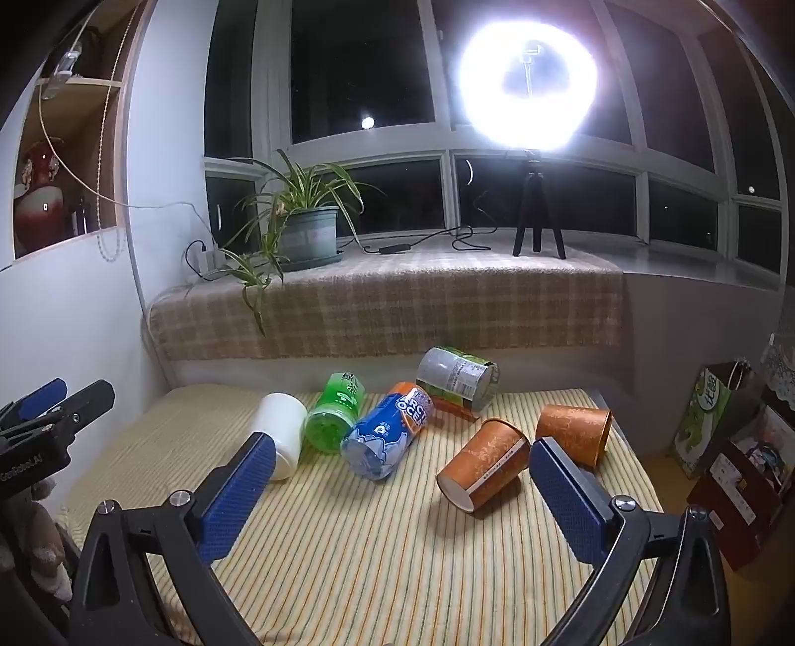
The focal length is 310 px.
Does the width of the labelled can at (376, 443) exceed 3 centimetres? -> yes
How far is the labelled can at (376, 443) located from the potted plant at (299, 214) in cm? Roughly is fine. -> About 45 centimetres.
